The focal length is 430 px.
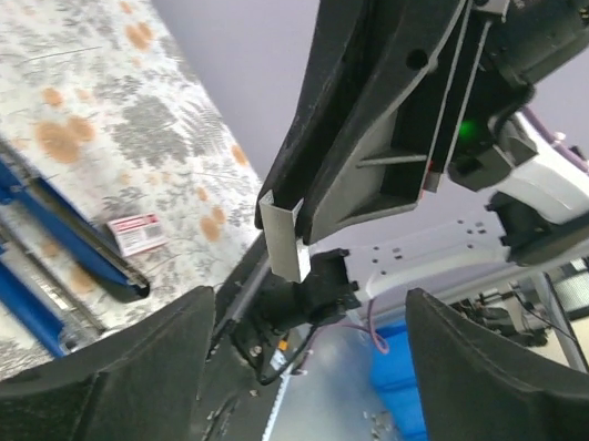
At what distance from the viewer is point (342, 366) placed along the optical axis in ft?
2.517

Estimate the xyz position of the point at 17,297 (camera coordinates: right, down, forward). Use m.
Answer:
(-0.207, 0.058, 0.329)

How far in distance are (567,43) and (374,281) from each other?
34.7 centimetres

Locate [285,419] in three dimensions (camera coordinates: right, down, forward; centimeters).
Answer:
(-1.2, 26.4, 56.2)

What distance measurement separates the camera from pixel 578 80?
2.242 feet

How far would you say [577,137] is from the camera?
2.356ft

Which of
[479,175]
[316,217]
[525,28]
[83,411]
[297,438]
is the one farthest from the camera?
[297,438]

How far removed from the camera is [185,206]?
57.9 centimetres

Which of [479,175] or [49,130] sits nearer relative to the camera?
[479,175]

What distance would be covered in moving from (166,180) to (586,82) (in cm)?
67.5

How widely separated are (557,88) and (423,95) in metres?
0.660

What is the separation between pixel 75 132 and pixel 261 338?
1.086 ft

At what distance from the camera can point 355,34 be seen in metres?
0.174

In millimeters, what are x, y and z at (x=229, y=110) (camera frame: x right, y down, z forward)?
(-124, -210, 839)

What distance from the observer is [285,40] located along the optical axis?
2.541ft

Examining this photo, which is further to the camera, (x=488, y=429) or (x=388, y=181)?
(x=388, y=181)

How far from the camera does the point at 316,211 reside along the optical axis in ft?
0.456

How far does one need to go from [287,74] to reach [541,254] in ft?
1.738

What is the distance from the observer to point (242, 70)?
2.648 feet

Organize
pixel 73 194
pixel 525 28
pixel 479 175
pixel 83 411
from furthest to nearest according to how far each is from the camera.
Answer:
pixel 73 194
pixel 479 175
pixel 525 28
pixel 83 411

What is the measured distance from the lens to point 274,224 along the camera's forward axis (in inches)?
5.65

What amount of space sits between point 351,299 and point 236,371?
0.165 metres

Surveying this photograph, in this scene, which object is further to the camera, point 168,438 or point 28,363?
point 28,363
